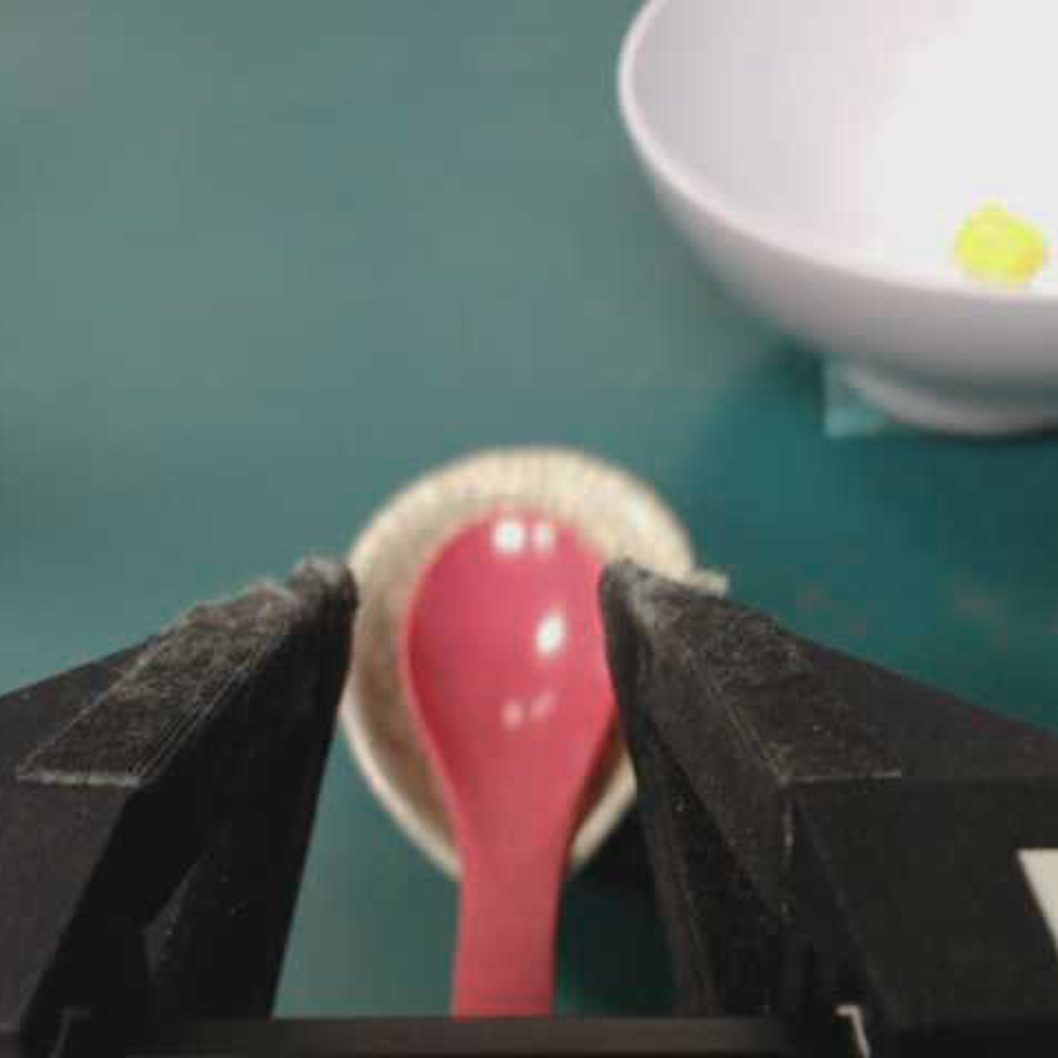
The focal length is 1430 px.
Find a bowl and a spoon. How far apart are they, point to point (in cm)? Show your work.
Bowl: pixel (825, 142), depth: about 32.8 cm
Spoon: pixel (501, 644), depth: about 24.5 cm
Gap in the image plane: about 13.3 cm
Depth gap = 32.8 - 24.5 = 8.3 cm
Straight-line distance = sqrt(gap in the image plane^2 + depth gap^2) = sqrt(13.3^2 + 8.3^2) = 15.7 cm
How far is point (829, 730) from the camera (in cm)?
10.1
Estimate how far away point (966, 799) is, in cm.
8.8
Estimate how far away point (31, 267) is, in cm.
37.9
